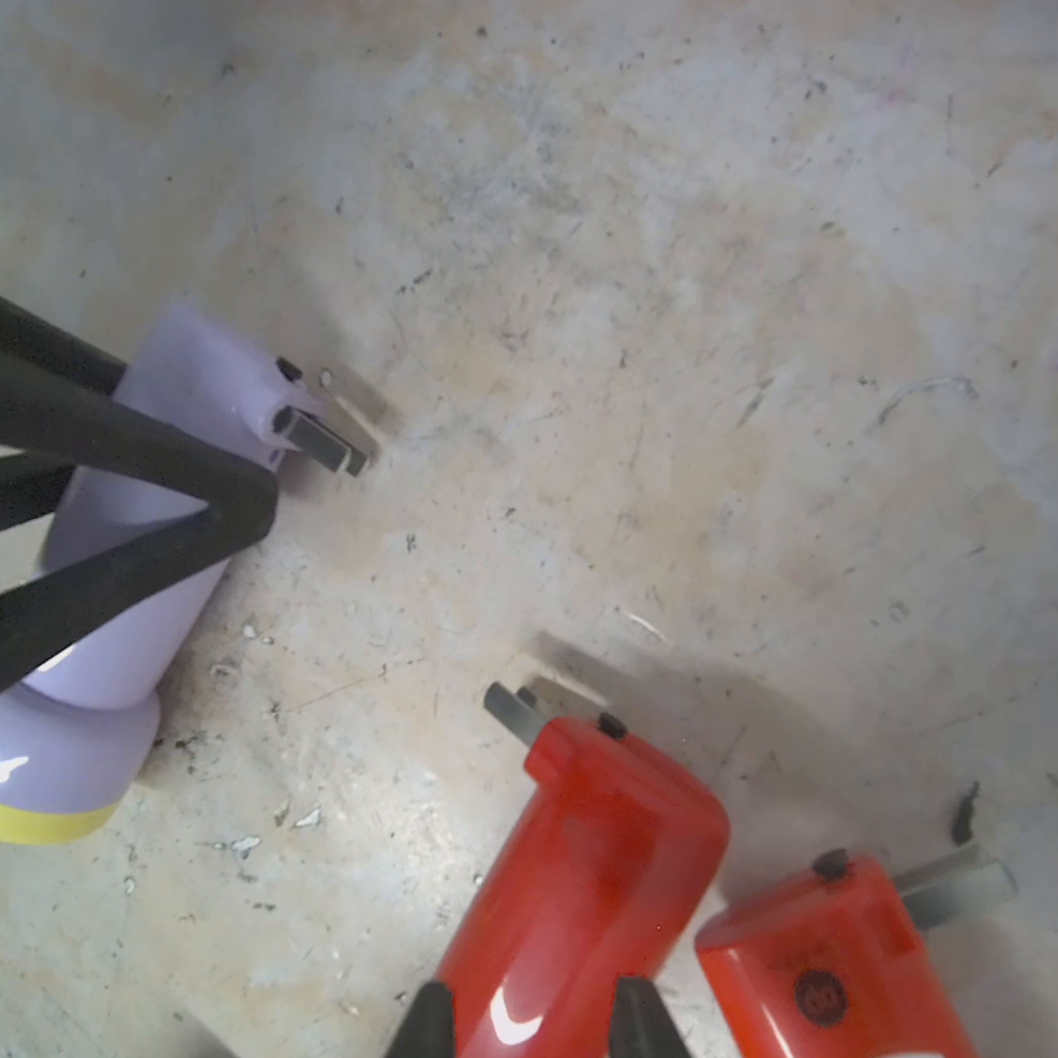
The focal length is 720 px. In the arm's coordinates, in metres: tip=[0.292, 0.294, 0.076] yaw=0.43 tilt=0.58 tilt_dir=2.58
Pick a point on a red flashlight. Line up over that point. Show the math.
Red flashlight: pixel (604, 847)
Spot straight below the gripper: (603, 906)
Offset right in the image ≈ 0.000 m
Offset up in the image ≈ 0.009 m
Image right, in the arm's axes = (cos(yaw), sin(yaw)) = (cos(0.43), sin(0.43)) = (0.909, 0.417)
Image up, in the arm's axes = (-sin(yaw), cos(yaw)) = (-0.417, 0.909)
Move = offset right * image right + offset up * image up = 0.000 * (0.909, 0.417) + 0.009 * (-0.417, 0.909) = (-0.004, 0.008) m
Target = tip + move = (0.292, 0.294) + (-0.004, 0.008) = (0.288, 0.302) m
Length of the move = sqrt((-0.004)^2 + 0.008^2) = 0.009 m
Already lined up (within 0.02 m)? 0.009 < 0.02, so yes
